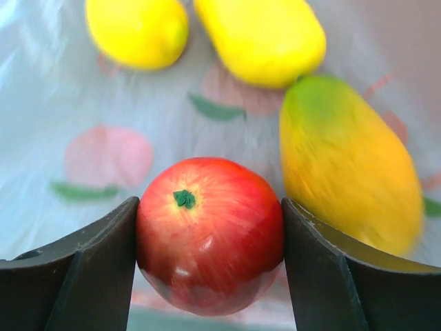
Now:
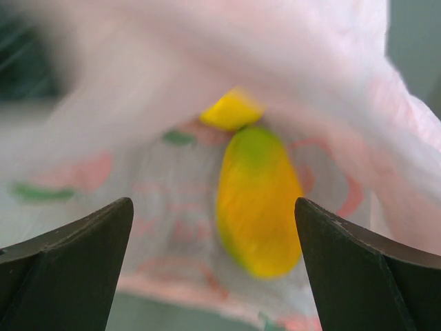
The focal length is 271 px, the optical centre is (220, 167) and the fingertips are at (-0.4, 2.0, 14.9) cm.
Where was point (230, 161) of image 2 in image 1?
[289, 122]
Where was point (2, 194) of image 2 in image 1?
[46, 196]
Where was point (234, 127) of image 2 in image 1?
[287, 81]
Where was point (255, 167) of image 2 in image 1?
[323, 120]
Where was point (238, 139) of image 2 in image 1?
[293, 94]
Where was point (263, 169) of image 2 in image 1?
[336, 122]
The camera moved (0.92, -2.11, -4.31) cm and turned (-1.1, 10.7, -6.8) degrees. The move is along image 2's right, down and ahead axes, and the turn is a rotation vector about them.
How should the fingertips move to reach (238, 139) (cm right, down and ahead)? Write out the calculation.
In image 1: (293, 94)
Lens distortion: small
Corrected for the turn = (293, 94) rotated by (1.1, -10.7, 6.8) degrees = (249, 97)
Disparity in y = 97 - 139 = -42 px
Pixels from centre = 97 - 167 = -70 px
Depth = (focal length * move down - pixels from centre * move ahead) / disparity = (271 * (-2.11) - (-70) * (-4.31)) / (-42) = (-571.81 - 301.7) / (-42) = -873.51 / (-42) = 20.8 cm
Right of the camera = (x - centre x) * depth / focal length = (238 - 220) * 20.8 / 271 = 1.4 cm
Down from the camera = (y - centre y) * depth / focal length = (139 - 167) * 20.8 / 271 = -2.1 cm
From the fingertips = (right, down, depth) - fingertips = (1.4, -2.1, 20.8) - (-0.4, 2.0, 14.9) = (1.8, -4.1, 5.9) cm
If I closed now, would that point be between the fingertips? no
